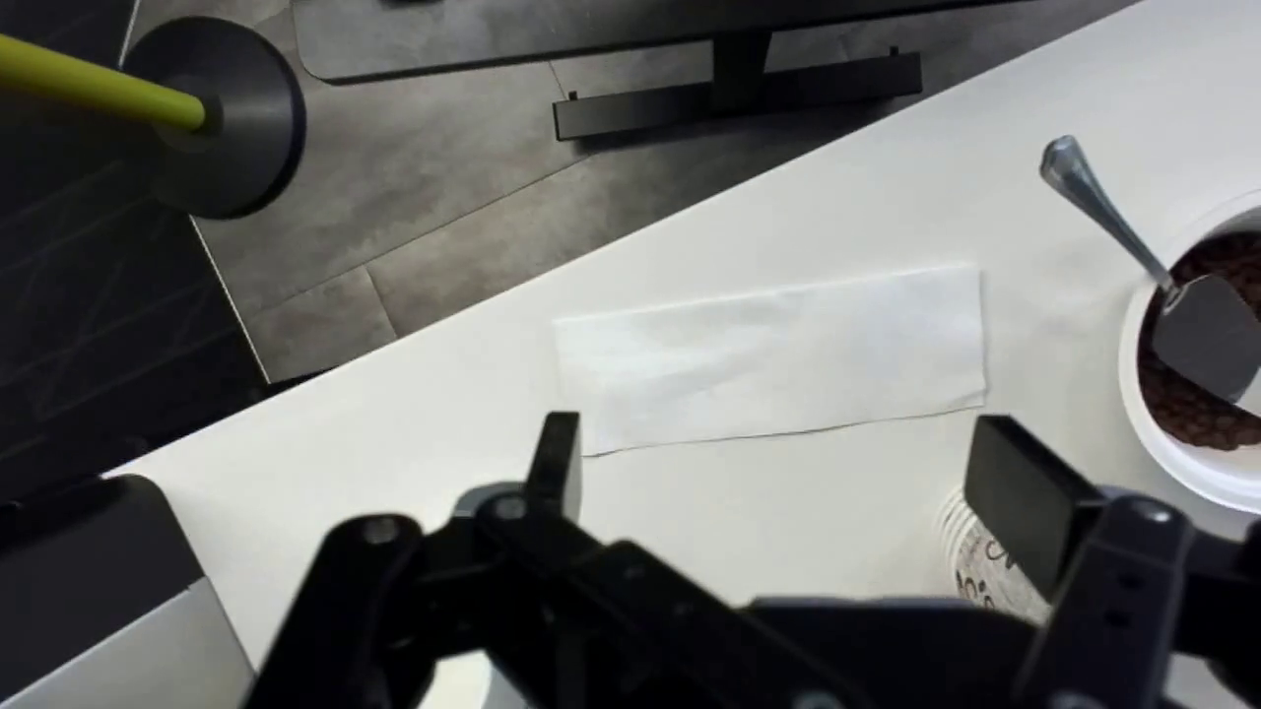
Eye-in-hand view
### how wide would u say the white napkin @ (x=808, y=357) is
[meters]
0.081 meters, roughly.

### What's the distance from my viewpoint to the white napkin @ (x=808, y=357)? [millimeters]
It's about 410 millimeters away.

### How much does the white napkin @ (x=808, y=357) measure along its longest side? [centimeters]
Around 23.7 centimeters long.

